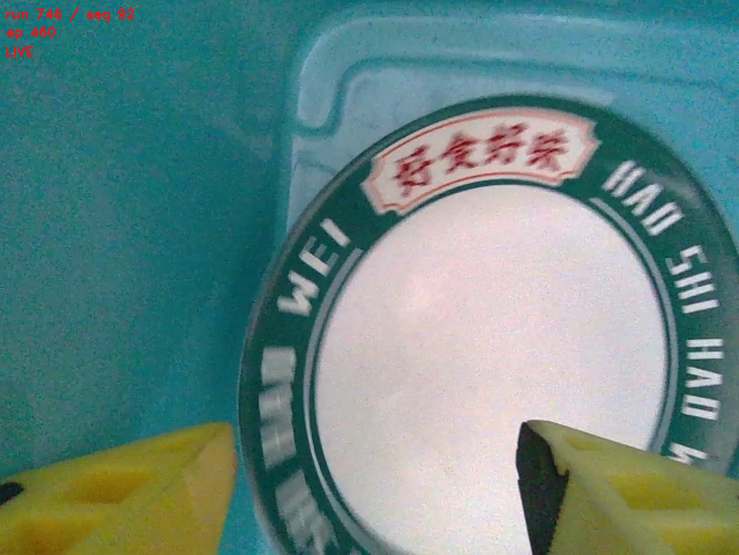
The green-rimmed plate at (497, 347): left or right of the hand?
Right
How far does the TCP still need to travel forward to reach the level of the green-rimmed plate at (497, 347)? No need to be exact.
~70 mm
